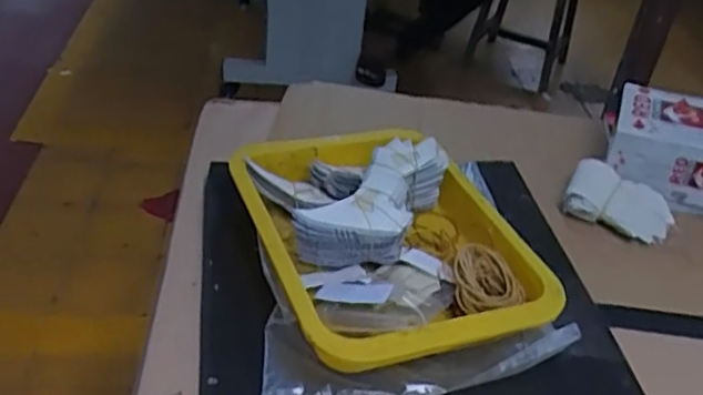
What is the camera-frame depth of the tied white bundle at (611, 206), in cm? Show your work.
Opposite edges: (569, 181), (673, 225)
True size across the view ≈ 10.9 cm
Apparent size = √((673 − 569)² + (225 − 181)²) = 113 px
Focal length ≈ 700 px
Depth = focal length × true size / apparent size = 700 × 10.9 / 113 = 67.5 cm
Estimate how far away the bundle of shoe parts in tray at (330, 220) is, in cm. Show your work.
Opposite edges: (256, 186), (448, 161)
True size across the view ≈ 16.1 cm
Apparent size = √((448 − 256)² + (186 − 161)²) = 194 px
Depth = focal length × true size / apparent size = 700 × 16.1 / 194 = 58.1 cm
